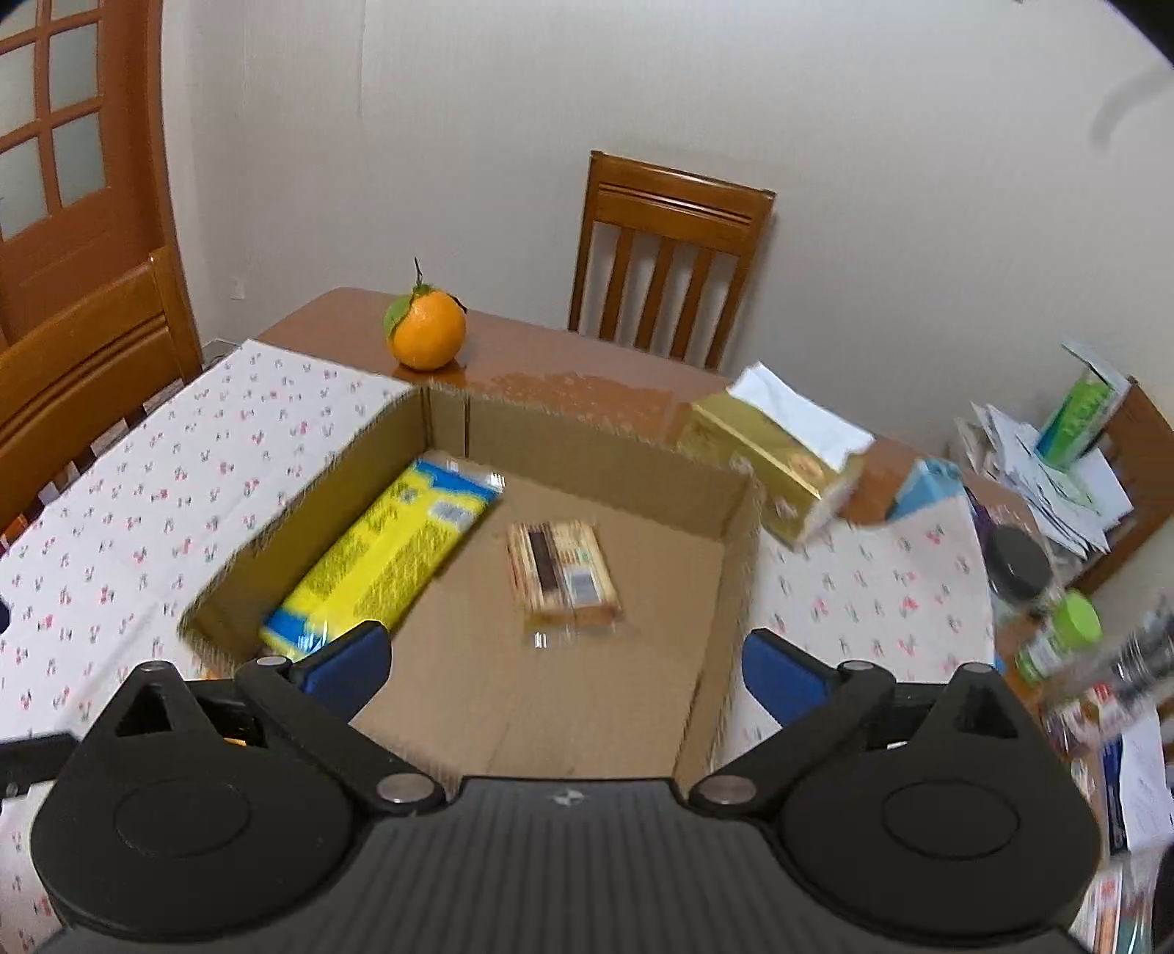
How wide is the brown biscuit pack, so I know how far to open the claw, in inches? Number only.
2.2
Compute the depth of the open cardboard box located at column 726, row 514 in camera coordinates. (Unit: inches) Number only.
14.7
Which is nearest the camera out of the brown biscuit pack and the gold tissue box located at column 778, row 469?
brown biscuit pack
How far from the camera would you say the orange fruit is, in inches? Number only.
19.2
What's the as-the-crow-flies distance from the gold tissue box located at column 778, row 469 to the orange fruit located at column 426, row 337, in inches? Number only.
13.1
